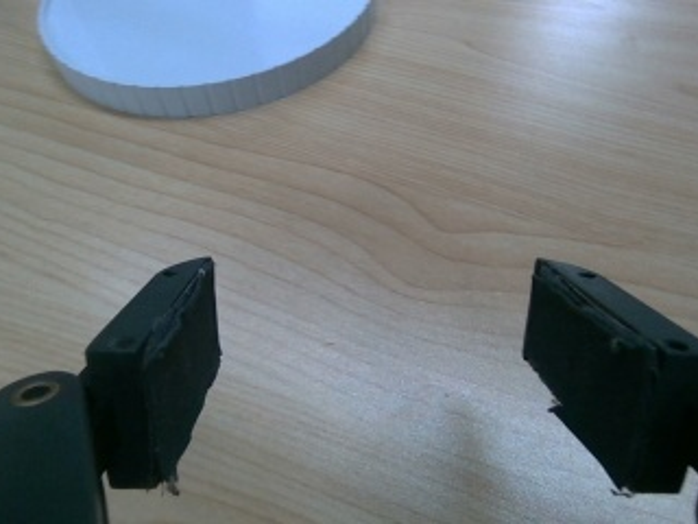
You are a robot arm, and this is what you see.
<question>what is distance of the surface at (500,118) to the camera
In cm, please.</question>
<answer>19.6cm.</answer>
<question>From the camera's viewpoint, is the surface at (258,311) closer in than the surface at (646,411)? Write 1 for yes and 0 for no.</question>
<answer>0</answer>
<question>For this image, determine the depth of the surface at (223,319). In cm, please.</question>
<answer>14.9cm.</answer>
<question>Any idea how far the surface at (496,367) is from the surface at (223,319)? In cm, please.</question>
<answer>8.4cm.</answer>
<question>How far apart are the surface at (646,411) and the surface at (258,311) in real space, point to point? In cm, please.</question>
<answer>10.9cm.</answer>
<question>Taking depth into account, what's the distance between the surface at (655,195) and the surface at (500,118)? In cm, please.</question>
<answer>6.3cm.</answer>
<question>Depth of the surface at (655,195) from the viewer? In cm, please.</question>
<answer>17.3cm.</answer>
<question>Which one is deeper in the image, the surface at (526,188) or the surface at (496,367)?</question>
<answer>The surface at (526,188).</answer>
